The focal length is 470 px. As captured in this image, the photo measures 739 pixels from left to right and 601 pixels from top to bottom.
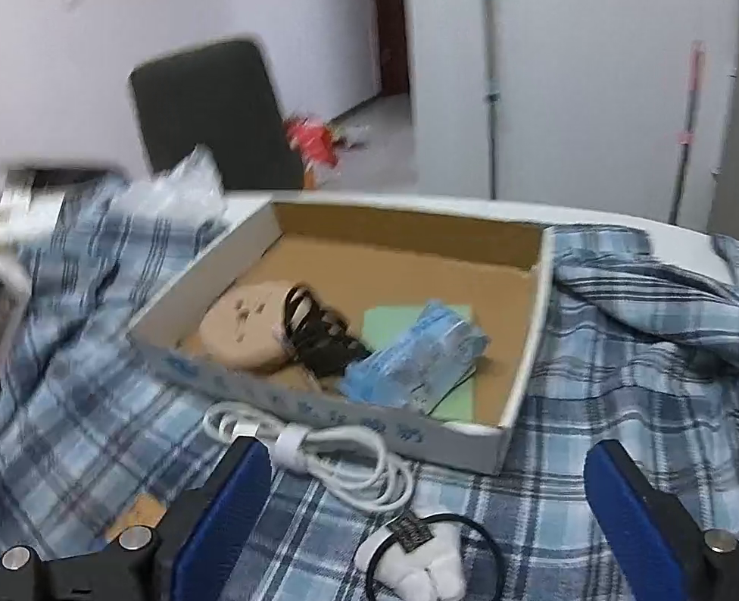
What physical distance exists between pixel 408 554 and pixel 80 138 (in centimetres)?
195.0

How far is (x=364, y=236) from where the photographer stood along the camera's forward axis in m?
0.383

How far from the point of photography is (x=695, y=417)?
0.213 meters

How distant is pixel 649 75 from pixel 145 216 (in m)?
1.257

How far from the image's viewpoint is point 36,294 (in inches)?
13.94

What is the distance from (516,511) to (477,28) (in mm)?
1295

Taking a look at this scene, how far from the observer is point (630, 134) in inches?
43.99

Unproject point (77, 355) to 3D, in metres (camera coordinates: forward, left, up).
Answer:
(0.320, 0.237, -0.041)

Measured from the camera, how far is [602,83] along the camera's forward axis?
3.523ft

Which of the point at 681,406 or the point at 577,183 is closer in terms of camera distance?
the point at 681,406

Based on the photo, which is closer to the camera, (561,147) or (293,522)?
(293,522)

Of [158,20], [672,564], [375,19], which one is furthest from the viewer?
[375,19]

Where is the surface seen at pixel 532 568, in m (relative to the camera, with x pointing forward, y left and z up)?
(0.169, -0.068, -0.117)

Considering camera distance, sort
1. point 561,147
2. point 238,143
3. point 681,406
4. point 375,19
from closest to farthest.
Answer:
point 681,406
point 238,143
point 561,147
point 375,19

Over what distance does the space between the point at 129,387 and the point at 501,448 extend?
249mm

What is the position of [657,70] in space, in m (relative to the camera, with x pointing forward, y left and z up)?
(0.979, -0.764, 0.644)

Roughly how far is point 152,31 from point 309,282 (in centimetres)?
203.8

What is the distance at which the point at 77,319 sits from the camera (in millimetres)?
344

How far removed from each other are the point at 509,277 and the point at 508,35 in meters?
1.096

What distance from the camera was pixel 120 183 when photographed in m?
0.529

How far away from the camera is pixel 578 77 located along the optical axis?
1.096 metres

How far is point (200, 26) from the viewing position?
194.6 cm

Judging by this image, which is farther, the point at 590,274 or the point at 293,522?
the point at 590,274
